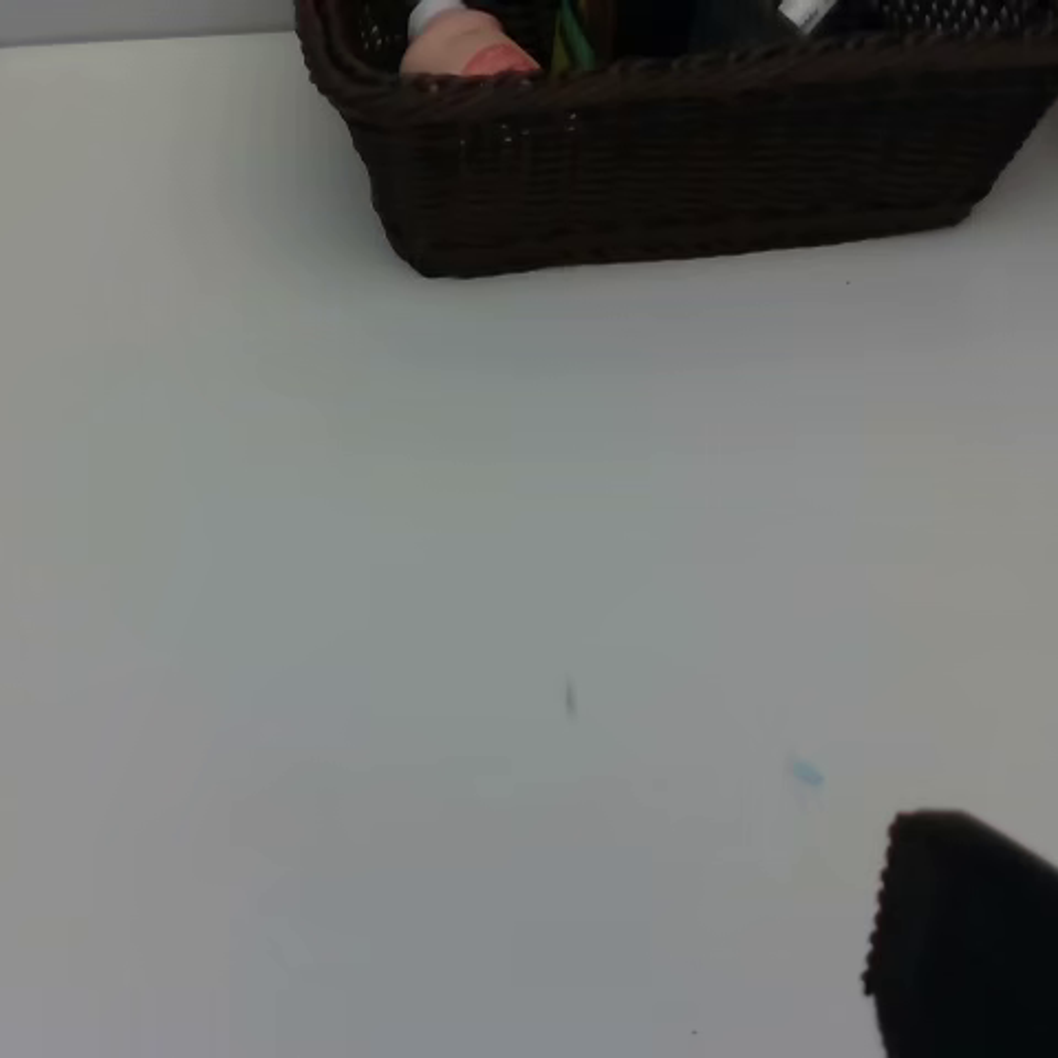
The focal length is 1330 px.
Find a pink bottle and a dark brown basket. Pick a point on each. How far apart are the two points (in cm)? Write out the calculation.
Pink bottle: at (466, 38), depth ≈ 49.0 cm
Dark brown basket: at (677, 166), depth ≈ 46.7 cm
Gap in the image plane ≈ 8.9 cm
Depth gap = 49.0 − 46.7 = 2.3 cm
Total distance = √(gap in the image plane² + depth gap²) = √(8.9² + 2.3²) = 9.2 cm
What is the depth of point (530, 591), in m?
0.430
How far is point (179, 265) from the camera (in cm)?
52.9
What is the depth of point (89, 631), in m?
0.421
